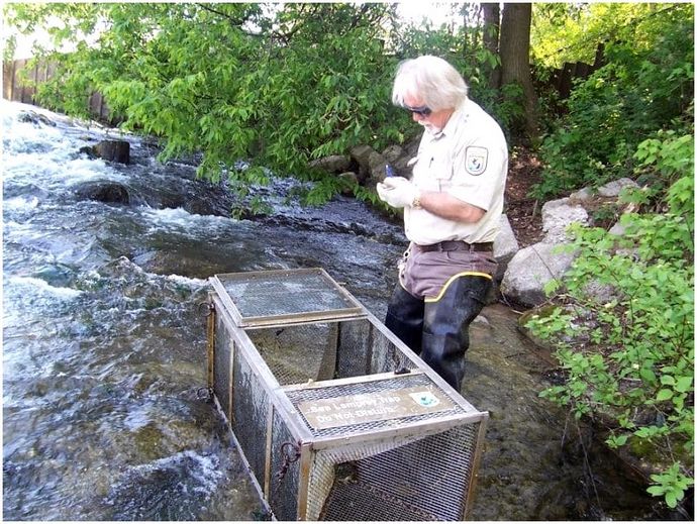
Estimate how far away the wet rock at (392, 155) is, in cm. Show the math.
Edge pixels: (383, 158), (402, 148)
True size ≈ 34.4 cm
Size in the image = √((402 − 383)² + (158 − 148)²) = 21 px
Focal length ≈ 610 px
Distance = focal length × true size / size in the image = 610 × 34.4 / 21 = 999.2 cm
